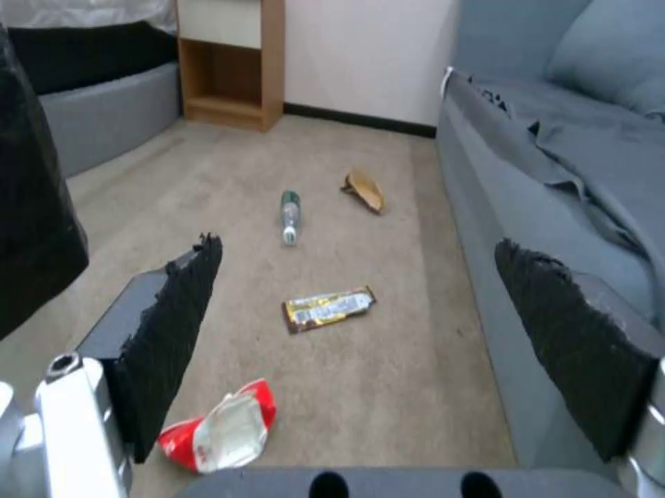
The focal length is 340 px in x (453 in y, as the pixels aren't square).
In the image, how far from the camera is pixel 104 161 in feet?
3.786

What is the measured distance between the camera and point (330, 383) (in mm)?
588

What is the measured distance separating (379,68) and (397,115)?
0.200m

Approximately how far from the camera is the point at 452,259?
0.920 m

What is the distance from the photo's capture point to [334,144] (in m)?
1.536

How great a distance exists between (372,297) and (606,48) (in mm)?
987

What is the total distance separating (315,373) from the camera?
0.602 metres

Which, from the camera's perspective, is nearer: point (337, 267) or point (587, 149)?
point (587, 149)

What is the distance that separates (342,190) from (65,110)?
2.855 ft

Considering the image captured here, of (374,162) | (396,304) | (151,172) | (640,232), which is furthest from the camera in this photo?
(374,162)

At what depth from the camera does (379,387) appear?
59.2 centimetres

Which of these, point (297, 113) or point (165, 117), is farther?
point (297, 113)

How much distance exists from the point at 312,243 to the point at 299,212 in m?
0.084

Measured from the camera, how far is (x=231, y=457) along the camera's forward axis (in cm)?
46.3

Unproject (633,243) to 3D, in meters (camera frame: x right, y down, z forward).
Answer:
(0.318, -0.005, 0.354)

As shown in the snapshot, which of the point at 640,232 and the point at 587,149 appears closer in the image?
the point at 640,232

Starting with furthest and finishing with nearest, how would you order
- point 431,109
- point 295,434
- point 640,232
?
1. point 431,109
2. point 295,434
3. point 640,232

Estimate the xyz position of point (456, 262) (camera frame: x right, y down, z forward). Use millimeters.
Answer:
(334, 24, 910)

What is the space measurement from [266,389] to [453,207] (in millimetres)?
787

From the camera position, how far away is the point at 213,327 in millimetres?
659

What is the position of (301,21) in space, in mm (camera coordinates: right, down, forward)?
(-157, -857, 1671)

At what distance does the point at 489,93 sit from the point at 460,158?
176mm

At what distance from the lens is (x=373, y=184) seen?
3.567ft
